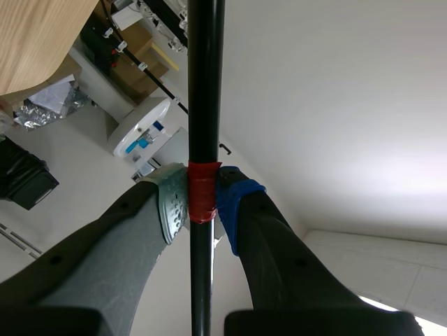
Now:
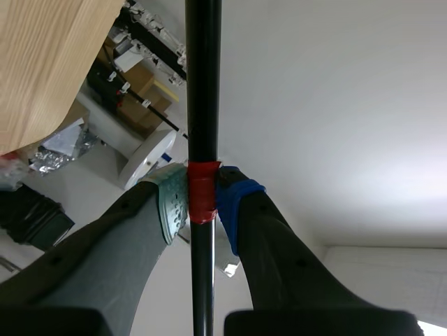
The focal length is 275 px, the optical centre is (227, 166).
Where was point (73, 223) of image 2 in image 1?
[57, 183]
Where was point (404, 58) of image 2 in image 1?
[414, 49]
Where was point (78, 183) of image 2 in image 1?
[65, 142]
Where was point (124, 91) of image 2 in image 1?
[120, 50]
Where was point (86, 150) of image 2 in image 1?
[76, 109]
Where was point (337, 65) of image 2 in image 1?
[345, 49]
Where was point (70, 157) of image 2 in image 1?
[57, 115]
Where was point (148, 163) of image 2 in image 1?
[139, 129]
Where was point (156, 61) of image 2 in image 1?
[156, 22]
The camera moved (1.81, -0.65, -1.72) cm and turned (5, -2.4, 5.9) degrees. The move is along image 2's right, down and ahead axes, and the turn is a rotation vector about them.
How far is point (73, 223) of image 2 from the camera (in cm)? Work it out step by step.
In image 1: (57, 183)
Lens distortion: small
Corrected for the turn = (57, 183) rotated by (-5, 2.4, -5.9) degrees = (74, 223)
Disparity in x = 74 - 73 = 1 px, too small to triangulate
Depth: about 188.7 cm
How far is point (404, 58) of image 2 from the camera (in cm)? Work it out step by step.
In image 1: (414, 49)
Lens distortion: small
Corrected for the turn = (414, 49) rotated by (-5, 2.4, -5.9) degrees = (412, 55)
Disparity in x = 412 - 404 = 8 px, too small to triangulate
Depth: about 104.1 cm
